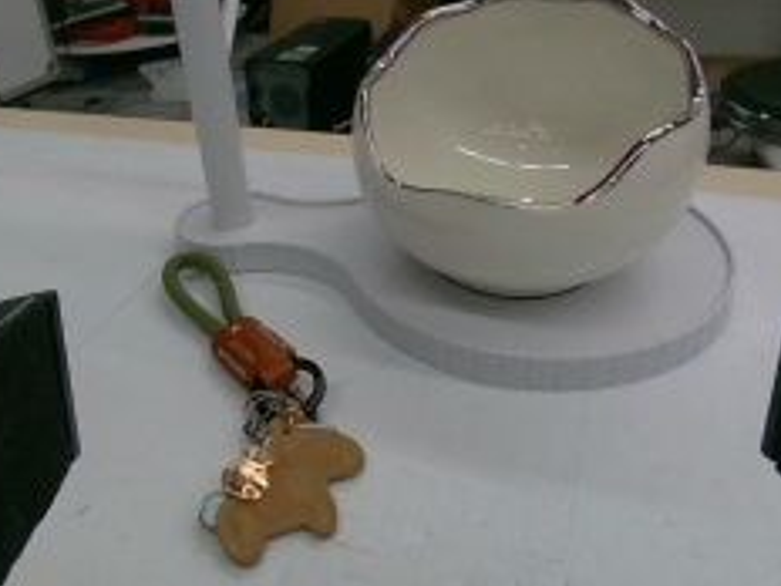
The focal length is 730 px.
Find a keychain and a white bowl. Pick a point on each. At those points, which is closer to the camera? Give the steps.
Keychain: pixel (274, 500), depth: about 22.9 cm
White bowl: pixel (536, 112), depth: about 32.9 cm
Comparison: 22.9 < 32.9
Closer to the camera: keychain
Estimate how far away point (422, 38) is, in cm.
31.4
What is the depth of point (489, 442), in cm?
24.8
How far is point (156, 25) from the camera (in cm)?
283.7
